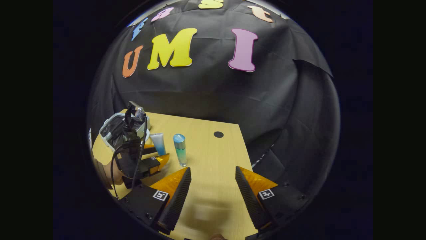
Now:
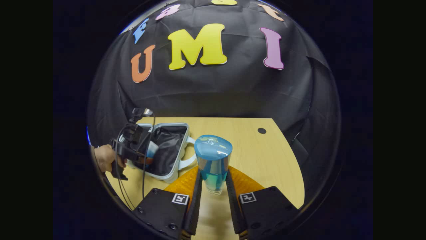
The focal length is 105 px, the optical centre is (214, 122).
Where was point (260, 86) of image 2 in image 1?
[224, 89]
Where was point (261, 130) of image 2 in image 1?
[218, 133]
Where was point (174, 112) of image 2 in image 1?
[147, 108]
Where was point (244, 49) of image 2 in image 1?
[210, 52]
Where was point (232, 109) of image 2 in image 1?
[195, 110]
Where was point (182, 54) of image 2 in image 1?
[158, 56]
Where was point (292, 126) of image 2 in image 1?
[263, 135]
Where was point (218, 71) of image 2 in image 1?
[183, 72]
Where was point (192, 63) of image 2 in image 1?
[164, 65]
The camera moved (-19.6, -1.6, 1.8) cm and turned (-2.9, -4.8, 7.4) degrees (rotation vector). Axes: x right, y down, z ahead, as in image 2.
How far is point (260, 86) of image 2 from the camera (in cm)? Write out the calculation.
In image 1: (224, 89)
Lens distortion: too large to triangulate
Estimated depth: about 54.7 cm
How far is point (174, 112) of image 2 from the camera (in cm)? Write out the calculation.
In image 1: (147, 108)
Lens distortion: too large to triangulate
Estimated depth: about 71.6 cm
